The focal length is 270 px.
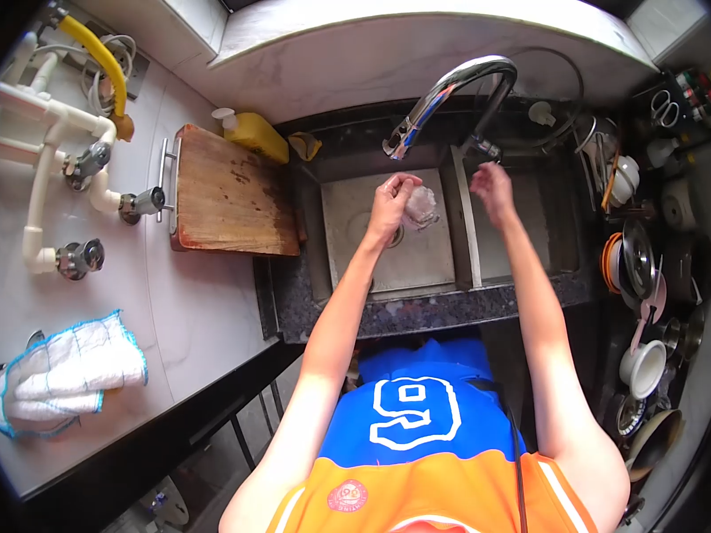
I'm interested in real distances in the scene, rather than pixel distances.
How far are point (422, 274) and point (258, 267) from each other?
1.632 ft

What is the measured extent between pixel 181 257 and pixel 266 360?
378 mm

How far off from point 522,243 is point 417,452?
1.208 feet

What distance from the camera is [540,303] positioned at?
361mm

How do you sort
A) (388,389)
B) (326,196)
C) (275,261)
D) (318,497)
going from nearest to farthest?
(318,497)
(388,389)
(275,261)
(326,196)

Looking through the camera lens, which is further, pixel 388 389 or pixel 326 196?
pixel 326 196

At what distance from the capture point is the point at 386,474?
0.214m

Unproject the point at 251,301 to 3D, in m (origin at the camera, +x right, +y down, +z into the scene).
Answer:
(-0.251, 0.084, 0.622)

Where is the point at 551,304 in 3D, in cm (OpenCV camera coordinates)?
(31.0, 6.1, 35.2)

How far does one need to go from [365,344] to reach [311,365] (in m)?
0.531

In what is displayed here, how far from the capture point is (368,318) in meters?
0.677

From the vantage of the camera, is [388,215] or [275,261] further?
[275,261]

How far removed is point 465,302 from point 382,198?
37.7 cm

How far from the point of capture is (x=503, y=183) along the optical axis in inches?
17.40

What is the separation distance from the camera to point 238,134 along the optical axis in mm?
505

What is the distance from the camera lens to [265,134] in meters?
0.559

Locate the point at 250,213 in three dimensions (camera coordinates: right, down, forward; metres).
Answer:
(-0.217, -0.108, 0.526)

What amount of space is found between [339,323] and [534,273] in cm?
33.0

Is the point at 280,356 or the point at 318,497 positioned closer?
the point at 318,497

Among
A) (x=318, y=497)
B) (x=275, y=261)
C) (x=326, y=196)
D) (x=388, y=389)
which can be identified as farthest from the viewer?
(x=326, y=196)

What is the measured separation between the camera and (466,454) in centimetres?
22.0

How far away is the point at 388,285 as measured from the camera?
883mm

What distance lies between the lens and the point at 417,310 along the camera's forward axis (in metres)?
0.663
